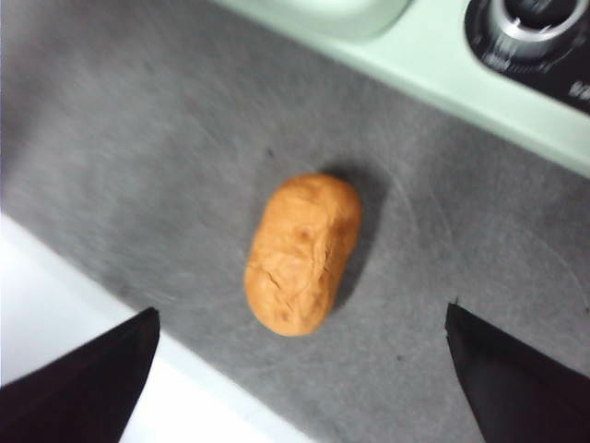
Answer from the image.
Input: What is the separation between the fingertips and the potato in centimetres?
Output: 8.9
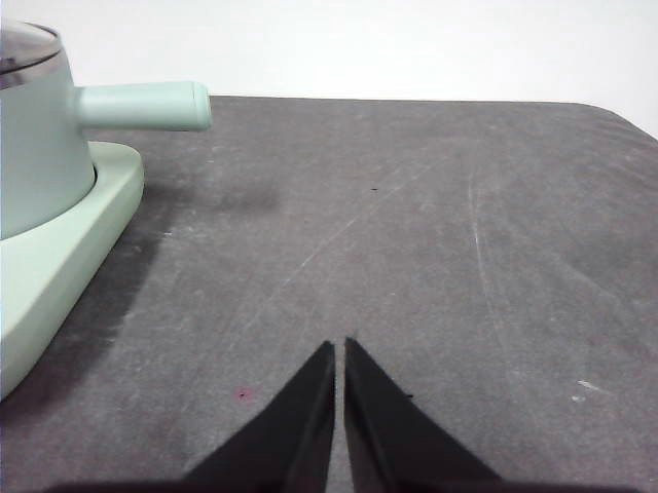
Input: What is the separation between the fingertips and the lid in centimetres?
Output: 25.5
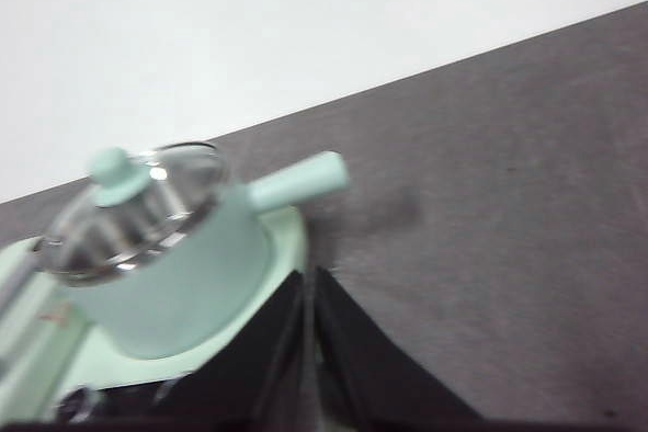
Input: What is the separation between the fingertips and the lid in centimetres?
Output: 27.6
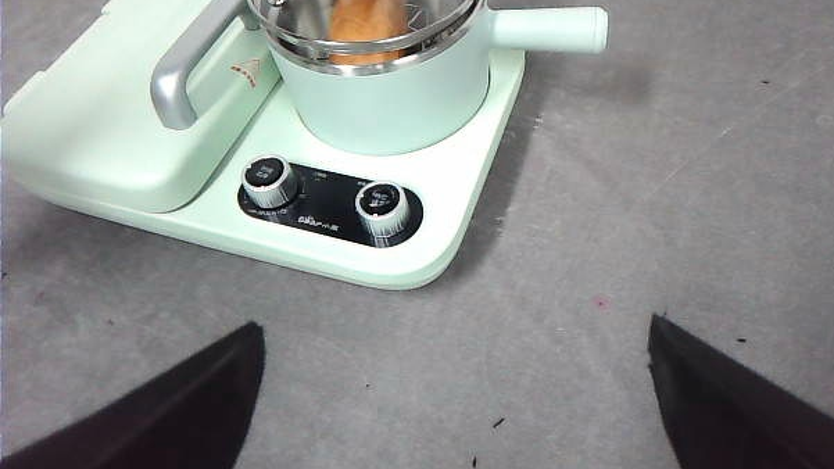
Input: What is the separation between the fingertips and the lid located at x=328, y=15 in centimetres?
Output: 35.5
